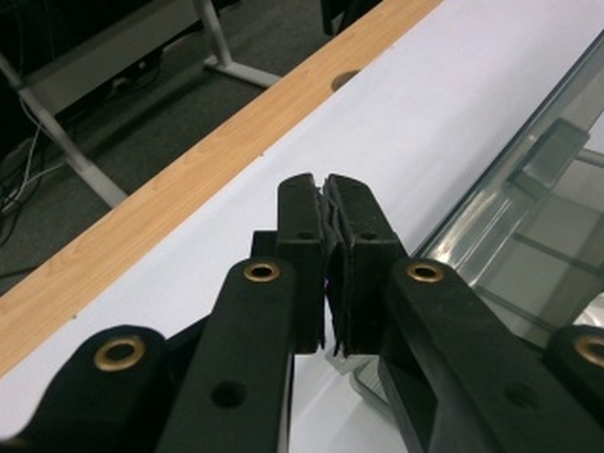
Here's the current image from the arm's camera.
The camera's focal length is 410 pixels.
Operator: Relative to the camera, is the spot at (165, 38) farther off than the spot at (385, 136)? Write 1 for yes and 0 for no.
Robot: 1
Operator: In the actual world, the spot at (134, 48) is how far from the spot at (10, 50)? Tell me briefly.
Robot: I get 41 centimeters.
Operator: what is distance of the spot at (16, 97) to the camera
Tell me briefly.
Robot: Estimated at 154 centimeters.
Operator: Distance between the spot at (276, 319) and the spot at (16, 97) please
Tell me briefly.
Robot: approx 191 centimeters
